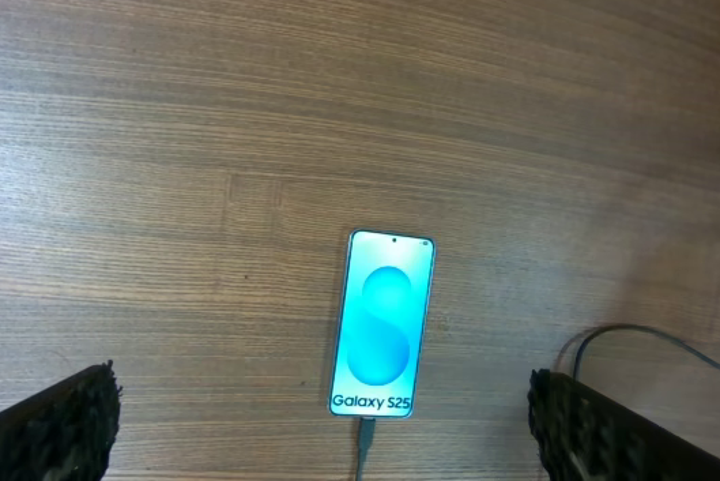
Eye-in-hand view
Identify whether the phone at pixel (391,258) is left or right of the gripper in the image. -> Right
How far does the hand need to go straight ahead to be even with the phone at pixel (391,258) (inches)? Roughly is fine. Write numbers in words. -> Nine inches
